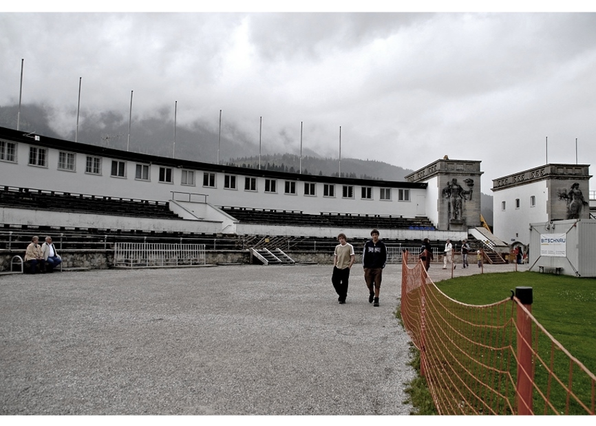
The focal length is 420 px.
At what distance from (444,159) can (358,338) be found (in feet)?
133

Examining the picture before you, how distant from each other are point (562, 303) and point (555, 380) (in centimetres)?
724

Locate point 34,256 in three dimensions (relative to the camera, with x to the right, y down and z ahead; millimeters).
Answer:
(-10173, 1676, 16422)

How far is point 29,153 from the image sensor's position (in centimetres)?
2925

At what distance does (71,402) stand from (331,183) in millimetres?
40456

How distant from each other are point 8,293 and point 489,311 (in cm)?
1203

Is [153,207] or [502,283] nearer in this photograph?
[502,283]

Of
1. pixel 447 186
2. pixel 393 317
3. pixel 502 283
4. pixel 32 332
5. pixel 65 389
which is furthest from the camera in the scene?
pixel 447 186

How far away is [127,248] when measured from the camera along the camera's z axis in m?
21.3

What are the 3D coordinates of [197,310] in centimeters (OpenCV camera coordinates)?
(-223, 216, 945)

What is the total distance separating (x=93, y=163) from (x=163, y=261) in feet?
49.7

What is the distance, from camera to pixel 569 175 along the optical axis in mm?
43906

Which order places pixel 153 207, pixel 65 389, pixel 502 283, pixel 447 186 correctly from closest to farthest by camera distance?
pixel 65 389
pixel 502 283
pixel 153 207
pixel 447 186

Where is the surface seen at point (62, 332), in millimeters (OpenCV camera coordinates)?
(-3932, 1992, 7109)

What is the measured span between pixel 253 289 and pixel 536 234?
58.6 feet

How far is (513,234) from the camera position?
48312 millimetres

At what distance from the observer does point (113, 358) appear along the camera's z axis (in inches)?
226

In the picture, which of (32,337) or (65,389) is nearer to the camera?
(65,389)

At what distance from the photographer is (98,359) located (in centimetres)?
567

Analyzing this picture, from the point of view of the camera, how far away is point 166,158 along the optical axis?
36719 millimetres

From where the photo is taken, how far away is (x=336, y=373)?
536 centimetres

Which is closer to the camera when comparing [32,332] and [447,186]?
[32,332]

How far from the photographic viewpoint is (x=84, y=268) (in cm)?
1925
